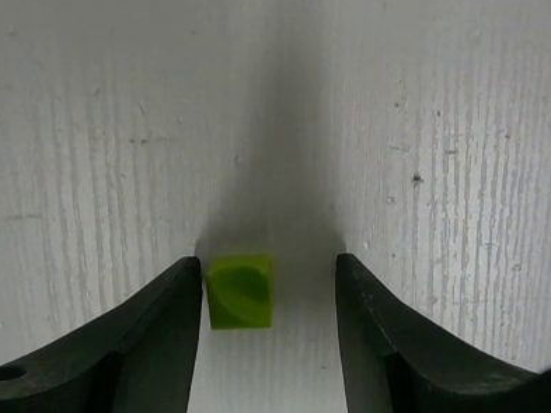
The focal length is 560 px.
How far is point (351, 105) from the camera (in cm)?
14.1
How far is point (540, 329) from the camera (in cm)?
15.6
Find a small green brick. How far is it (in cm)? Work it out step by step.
Location: (240, 291)
Edge pixels: (239, 255), (239, 329)
Size in pixels = 329 - 255 = 74 px
Physical size: about 2.0 cm
Depth = focal length * physical size / size in pixels = 560 * 2.0 / 74 = 15.1 cm
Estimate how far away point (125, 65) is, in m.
0.140
